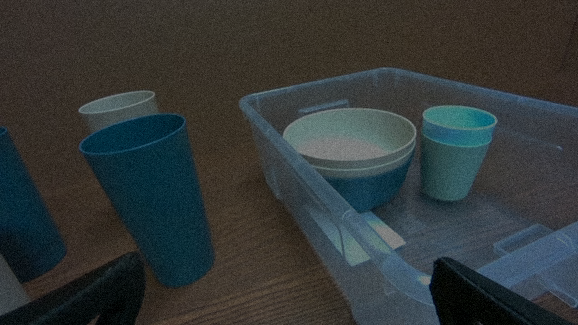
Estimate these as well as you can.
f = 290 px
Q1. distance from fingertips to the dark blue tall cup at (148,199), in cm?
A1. approx. 19.7 cm

